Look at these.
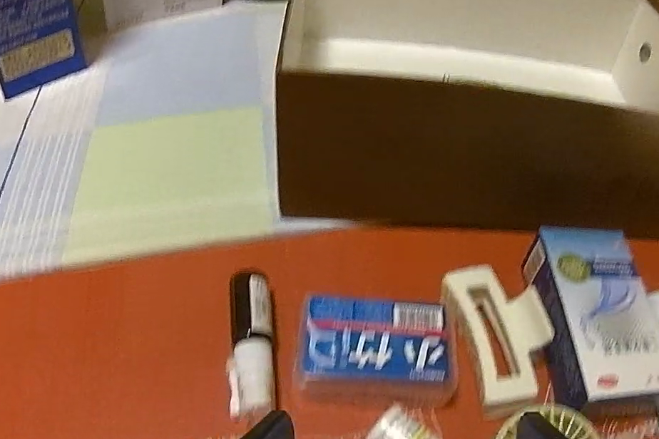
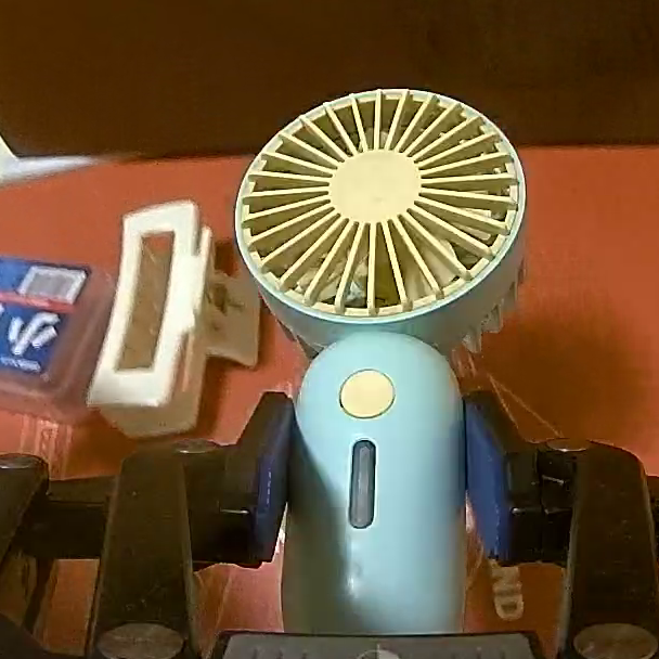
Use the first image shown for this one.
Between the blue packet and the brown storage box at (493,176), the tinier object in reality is the blue packet.
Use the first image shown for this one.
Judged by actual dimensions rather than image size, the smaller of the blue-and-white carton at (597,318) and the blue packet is the blue packet.
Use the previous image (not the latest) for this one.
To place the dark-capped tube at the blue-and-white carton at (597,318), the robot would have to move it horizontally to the right in the image.
